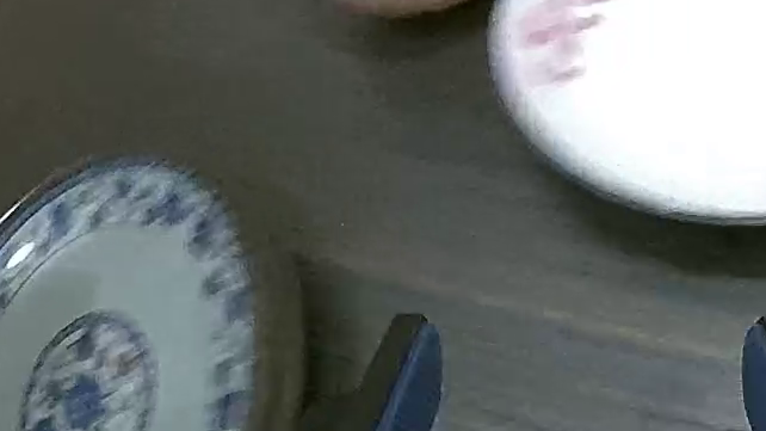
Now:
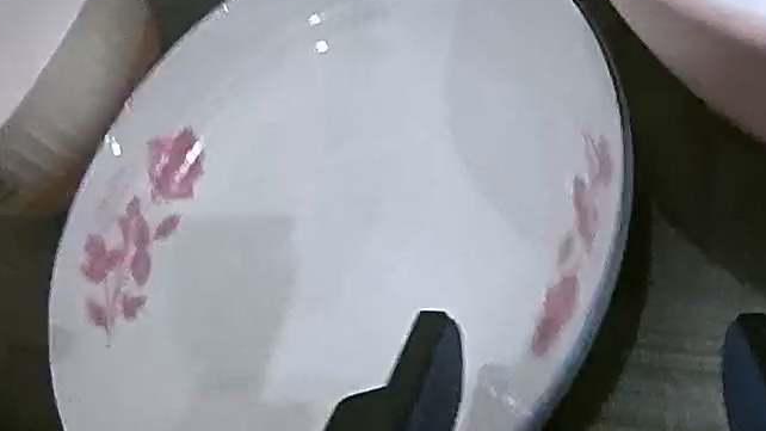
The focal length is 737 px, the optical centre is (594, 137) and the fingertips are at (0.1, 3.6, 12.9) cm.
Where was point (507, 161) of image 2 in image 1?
out of view
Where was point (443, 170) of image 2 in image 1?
out of view
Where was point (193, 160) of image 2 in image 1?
out of view
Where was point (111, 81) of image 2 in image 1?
out of view
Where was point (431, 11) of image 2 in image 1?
out of view
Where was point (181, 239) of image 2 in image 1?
[608, 30]
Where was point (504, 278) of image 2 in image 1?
out of view
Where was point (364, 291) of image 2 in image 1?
out of view
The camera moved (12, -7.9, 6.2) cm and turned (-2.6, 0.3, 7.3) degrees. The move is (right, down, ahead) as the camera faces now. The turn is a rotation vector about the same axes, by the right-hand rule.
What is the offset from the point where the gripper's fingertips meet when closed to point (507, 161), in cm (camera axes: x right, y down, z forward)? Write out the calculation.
Match in image 1: out of view, so can't triangulate
Depth ≈ 16.7 cm
Right of the camera = (x - centre x) · depth / focal length = (507 - 594) · 16.7 / 737 = -2.0 cm
Down from the camera = (y - centre y) · depth / focal length = (161 - 137) · 16.7 / 737 = 0.5 cm
From the fingertips = (right, down, depth) - fingertips = (-2.0, 0.5, 16.7) - (0.1, 3.6, 12.9) = (-2.1, -3.1, 3.8) cm
Is that point where the fingertips would close? no
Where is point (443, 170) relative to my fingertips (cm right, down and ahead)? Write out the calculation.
Match in image 1: out of view, so can't triangulate
Depth ≈ 17.7 cm
Right of the camera = (x - centre x) · depth / focal length = (443 - 594) · 17.7 / 737 = -3.6 cm
Down from the camera = (y - centre y) · depth / focal length = (170 - 137) · 17.7 / 737 = 0.8 cm
From the fingertips = (right, down, depth) - fingertips = (-3.6, 0.8, 17.7) - (0.1, 3.6, 12.9) = (-3.7, -2.8, 4.8) cm
Is that point where the fingertips would close? no
